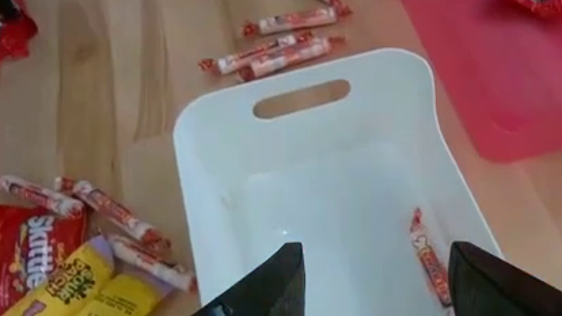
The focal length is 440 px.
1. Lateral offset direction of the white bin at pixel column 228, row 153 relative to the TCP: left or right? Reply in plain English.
The white bin at pixel column 228, row 153 lies to the gripper's left.
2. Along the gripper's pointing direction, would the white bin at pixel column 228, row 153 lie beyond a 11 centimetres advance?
Yes
